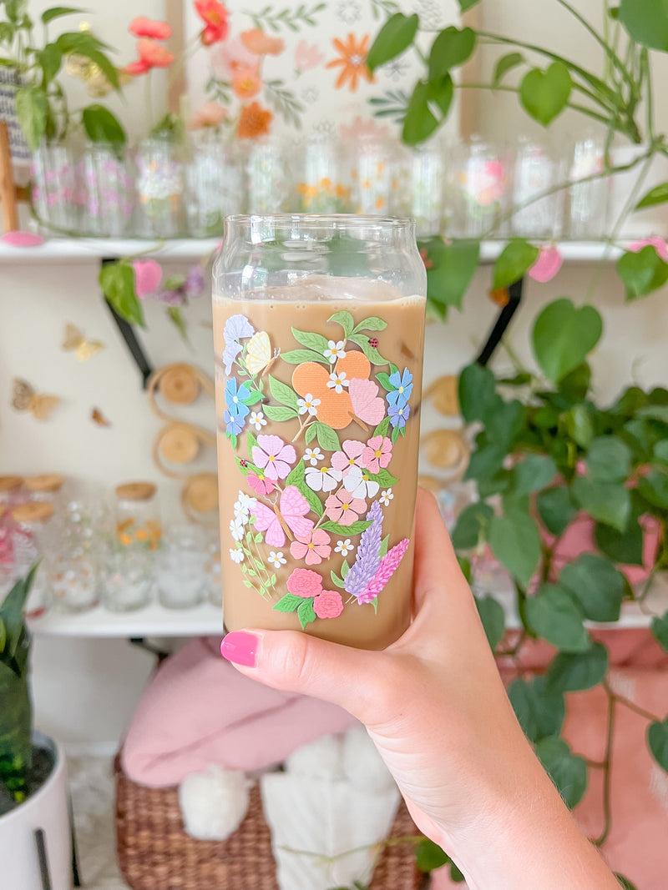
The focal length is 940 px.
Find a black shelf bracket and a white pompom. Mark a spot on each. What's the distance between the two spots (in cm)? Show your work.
Black shelf bracket: at (130, 337), depth ≈ 98.0 cm
White pompom: at (214, 802), depth ≈ 91.7 cm
Difference across the image ≈ 47.3 cm
Depth difference = 98.0 - 91.7 = 6.3 cm
Straight-line distance = sqrt(difference across the image^2 + depth difference^2) = sqrt(47.3^2 + 6.3^2) = 47.7 cm
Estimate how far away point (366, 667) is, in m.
0.53
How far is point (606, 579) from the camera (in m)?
0.80
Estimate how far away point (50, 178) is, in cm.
84.9
